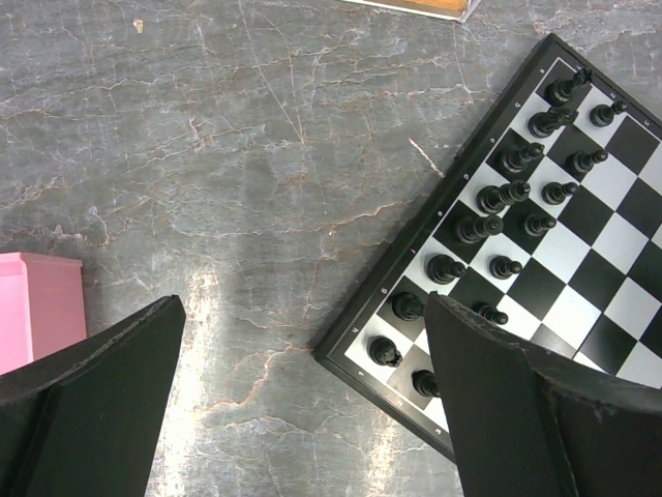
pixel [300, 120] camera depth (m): 0.307
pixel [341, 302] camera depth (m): 0.303
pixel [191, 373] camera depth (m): 0.287
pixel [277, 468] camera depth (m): 0.291
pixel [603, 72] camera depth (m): 0.341
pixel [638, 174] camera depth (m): 0.322
